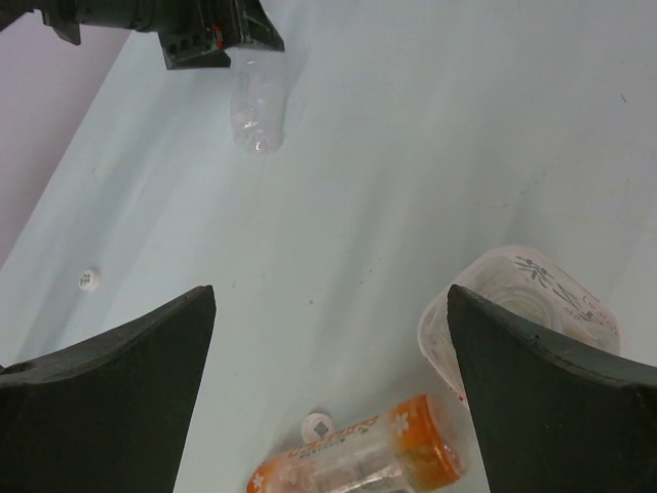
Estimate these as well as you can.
Q1. How far must I translate sideways so my jaws align with the labelled bottle near 426,444?
A1. About 6.7 cm right, I think.

Q2. How far to go forward till I'm level with the loose white cap near 318,426?
A2. Something like 2.7 cm.

Q3. With respect to the gripper, is the orange bottle near 359,464 located on the left or on the right?
A3. The answer is right.

